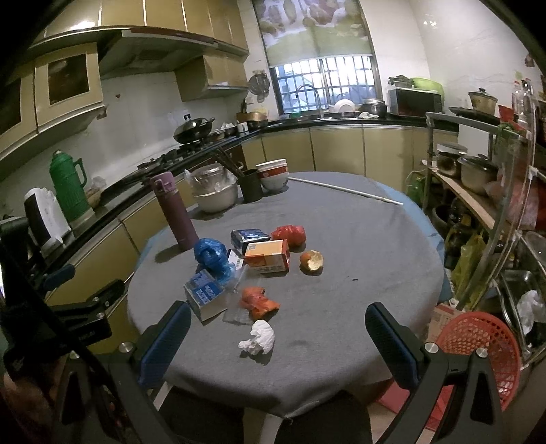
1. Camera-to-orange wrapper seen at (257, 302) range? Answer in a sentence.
That's 0.334 m.
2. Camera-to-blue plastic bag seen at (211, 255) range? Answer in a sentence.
That's 0.418 m.
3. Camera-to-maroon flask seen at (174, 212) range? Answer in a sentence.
That's 0.496 m.
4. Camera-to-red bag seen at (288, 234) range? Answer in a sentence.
That's 0.450 m.
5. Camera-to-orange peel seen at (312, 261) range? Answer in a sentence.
That's 0.389 m.
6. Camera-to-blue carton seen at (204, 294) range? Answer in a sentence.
That's 0.358 m.
